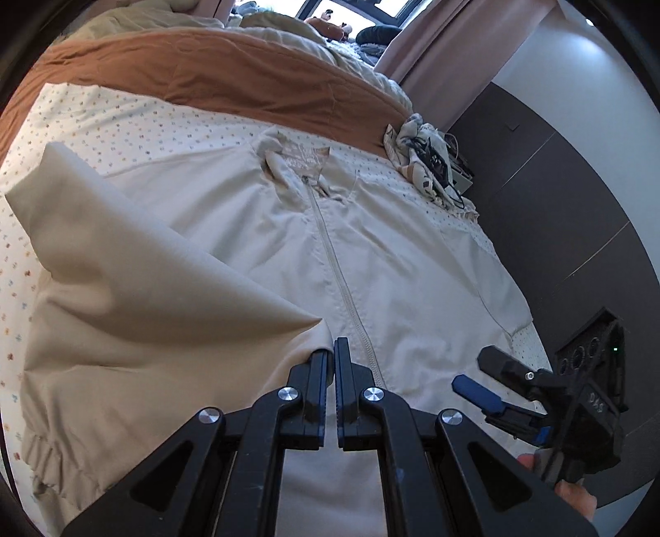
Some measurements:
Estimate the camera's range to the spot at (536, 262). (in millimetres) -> 1083
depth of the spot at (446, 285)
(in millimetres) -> 398
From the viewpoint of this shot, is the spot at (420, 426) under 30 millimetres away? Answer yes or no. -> No.
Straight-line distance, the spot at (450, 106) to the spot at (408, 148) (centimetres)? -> 118.2
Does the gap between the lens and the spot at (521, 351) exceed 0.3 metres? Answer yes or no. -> Yes.
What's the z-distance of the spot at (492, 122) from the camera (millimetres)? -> 1175
